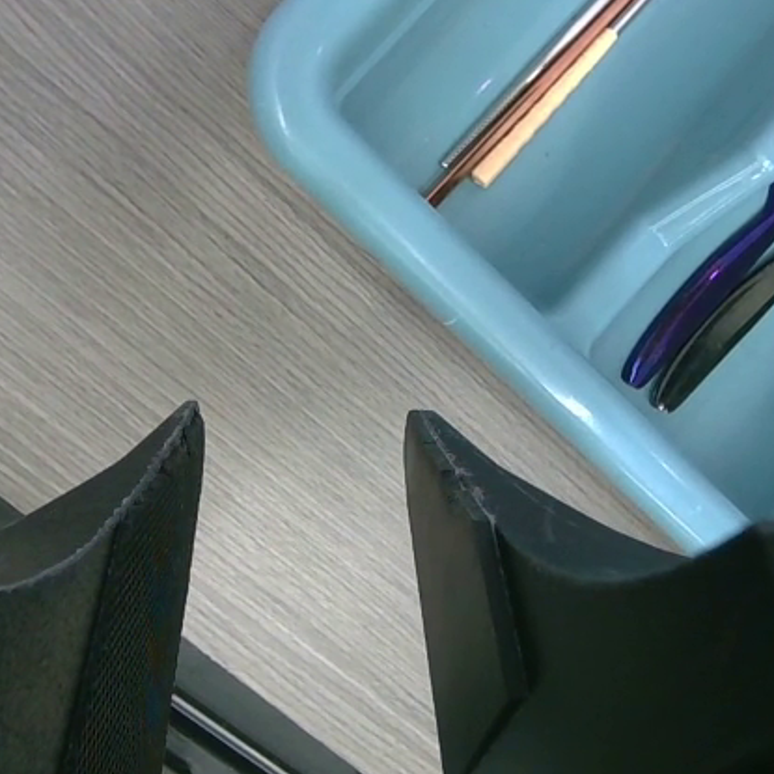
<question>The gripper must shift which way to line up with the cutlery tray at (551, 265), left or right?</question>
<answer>right</answer>
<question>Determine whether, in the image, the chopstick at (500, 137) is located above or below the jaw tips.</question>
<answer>above</answer>
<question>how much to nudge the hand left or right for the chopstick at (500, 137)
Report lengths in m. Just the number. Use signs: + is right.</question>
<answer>+0.07</answer>
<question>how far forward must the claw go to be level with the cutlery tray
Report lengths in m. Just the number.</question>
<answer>0.13</answer>
